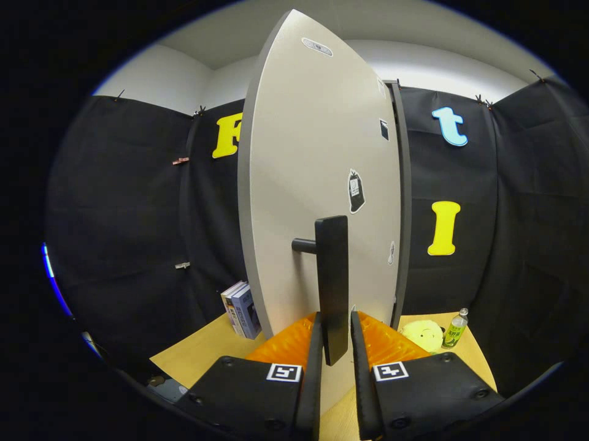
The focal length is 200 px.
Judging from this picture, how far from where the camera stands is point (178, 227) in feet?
3.389

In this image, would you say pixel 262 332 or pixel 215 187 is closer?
pixel 262 332

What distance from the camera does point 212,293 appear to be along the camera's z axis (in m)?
1.088

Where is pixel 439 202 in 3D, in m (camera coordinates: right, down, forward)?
(0.674, -0.108, 0.767)

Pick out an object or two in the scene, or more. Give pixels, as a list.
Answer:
- pale grey cabinet door (308,184)

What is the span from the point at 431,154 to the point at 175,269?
1504 mm

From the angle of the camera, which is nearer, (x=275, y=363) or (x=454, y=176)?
(x=275, y=363)

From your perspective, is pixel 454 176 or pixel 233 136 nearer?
pixel 454 176

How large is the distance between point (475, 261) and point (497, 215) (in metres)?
0.327

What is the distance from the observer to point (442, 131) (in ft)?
2.304

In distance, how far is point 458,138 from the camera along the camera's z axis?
0.674m

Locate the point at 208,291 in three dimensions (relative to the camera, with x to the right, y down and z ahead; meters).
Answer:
(-0.551, 0.480, 1.084)

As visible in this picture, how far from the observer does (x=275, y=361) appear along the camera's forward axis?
0.075 meters

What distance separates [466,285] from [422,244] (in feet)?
1.432

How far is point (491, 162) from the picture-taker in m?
0.626

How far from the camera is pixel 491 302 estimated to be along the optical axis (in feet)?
1.965

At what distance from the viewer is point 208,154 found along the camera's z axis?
1021mm

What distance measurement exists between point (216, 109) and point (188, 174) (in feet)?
1.597
